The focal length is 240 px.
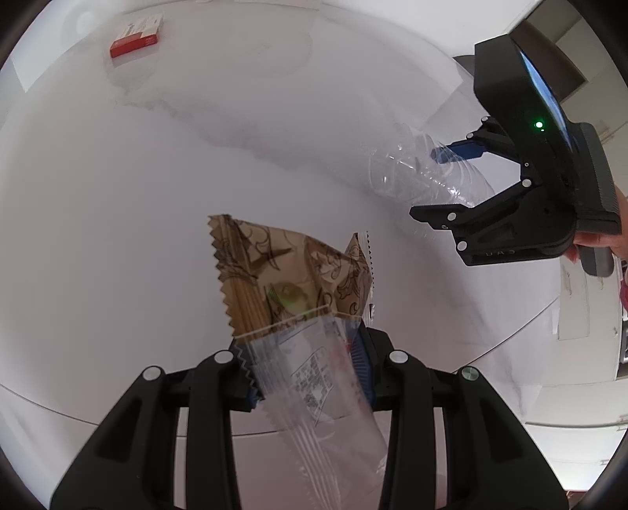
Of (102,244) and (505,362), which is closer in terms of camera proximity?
(102,244)

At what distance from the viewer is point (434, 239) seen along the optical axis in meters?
0.20

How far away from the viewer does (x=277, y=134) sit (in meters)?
0.19

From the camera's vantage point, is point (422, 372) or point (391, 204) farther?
point (391, 204)

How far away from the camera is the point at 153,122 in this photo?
0.16m

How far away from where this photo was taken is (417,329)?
175mm

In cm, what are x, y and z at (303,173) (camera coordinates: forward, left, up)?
(18.2, 0.6, 6.4)

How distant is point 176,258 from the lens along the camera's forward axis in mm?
140

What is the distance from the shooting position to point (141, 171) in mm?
146

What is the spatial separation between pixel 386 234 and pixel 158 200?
176 mm

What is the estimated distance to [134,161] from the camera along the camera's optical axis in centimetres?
14.6

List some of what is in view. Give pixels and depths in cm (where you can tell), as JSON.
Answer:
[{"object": "bottle", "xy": [420, 172]}, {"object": "white round table", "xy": [137, 195], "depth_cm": 14.1}]

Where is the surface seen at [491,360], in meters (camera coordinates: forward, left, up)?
(0.192, -0.199, -0.115)

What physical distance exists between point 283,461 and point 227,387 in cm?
11.2

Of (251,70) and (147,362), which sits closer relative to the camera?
(147,362)

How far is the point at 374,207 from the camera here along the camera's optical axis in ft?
0.63

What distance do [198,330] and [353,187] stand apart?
157 millimetres

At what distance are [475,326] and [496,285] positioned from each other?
0.07 metres
